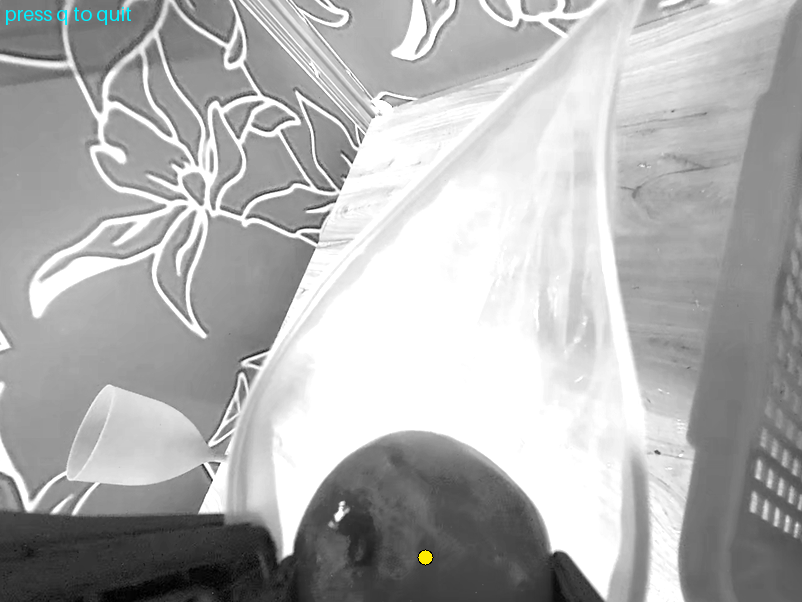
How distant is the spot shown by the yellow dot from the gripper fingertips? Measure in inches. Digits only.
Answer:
0.8
